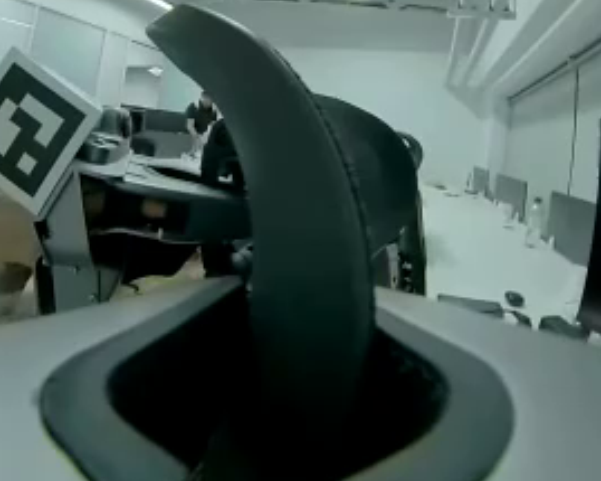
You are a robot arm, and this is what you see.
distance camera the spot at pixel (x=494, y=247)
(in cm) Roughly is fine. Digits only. 138
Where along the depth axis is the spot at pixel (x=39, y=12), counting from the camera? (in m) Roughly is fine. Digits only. 2.94
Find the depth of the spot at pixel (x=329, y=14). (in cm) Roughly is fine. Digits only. 433
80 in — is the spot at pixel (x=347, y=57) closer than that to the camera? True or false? False.
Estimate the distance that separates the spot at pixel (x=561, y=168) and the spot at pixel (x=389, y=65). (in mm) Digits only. 3128
